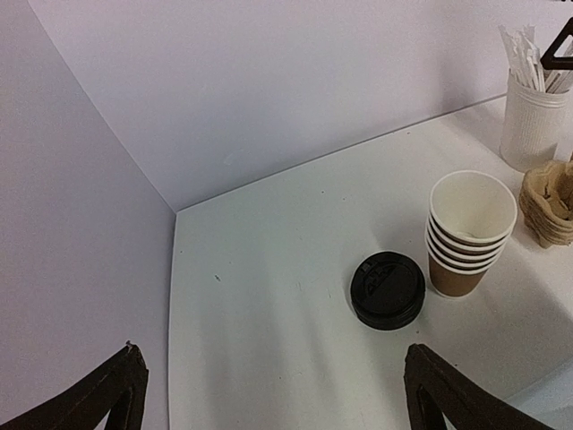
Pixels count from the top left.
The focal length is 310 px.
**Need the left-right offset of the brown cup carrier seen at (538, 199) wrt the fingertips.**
31.5cm to the right

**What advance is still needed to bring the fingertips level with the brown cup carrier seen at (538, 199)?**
19.4cm

